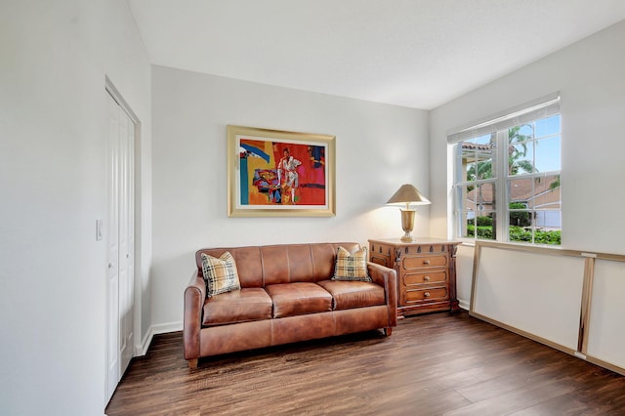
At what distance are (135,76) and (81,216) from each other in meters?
1.51

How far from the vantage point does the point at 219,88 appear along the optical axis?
3.21 metres

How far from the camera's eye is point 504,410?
5.88ft

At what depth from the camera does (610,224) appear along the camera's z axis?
236 centimetres

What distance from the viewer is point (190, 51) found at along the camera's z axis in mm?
2738

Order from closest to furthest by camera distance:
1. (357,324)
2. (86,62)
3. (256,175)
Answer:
(86,62) → (357,324) → (256,175)

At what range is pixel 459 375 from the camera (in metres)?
2.17

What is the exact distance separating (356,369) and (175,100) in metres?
3.09

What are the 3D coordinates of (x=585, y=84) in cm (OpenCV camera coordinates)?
(239, -108, 254)

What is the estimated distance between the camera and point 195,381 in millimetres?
2107

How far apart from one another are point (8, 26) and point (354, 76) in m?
2.88

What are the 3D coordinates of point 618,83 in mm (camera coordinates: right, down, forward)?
(2464, -1002, 2334)

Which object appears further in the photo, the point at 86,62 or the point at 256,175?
the point at 256,175

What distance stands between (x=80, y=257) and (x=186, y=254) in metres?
1.73

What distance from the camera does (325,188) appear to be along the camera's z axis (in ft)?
12.0

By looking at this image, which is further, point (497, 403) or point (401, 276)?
point (401, 276)

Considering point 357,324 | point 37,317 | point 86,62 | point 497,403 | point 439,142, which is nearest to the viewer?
point 37,317

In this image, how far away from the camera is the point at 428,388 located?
202cm

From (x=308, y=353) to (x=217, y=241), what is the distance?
152 centimetres

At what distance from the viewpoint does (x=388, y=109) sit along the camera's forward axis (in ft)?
13.3

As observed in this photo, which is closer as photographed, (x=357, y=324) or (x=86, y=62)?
(x=86, y=62)

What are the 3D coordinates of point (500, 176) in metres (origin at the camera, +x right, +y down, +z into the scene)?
(2.20, -0.37, 3.39)

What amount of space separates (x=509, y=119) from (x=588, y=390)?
2.55m
